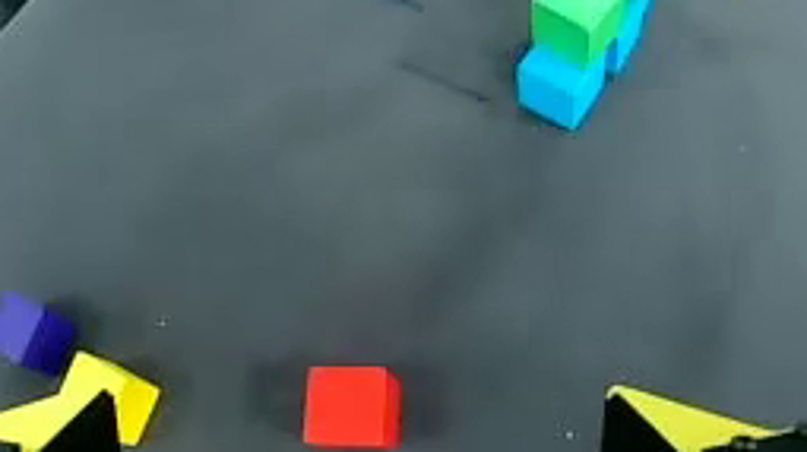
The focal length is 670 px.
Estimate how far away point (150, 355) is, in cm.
29.1
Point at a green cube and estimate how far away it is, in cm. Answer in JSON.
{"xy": [574, 11], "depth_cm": 25.6}
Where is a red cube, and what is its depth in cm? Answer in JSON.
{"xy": [349, 399], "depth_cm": 23.3}
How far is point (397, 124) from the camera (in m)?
0.319
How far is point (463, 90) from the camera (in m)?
0.321
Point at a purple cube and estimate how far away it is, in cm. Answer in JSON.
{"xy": [26, 330], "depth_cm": 27.7}
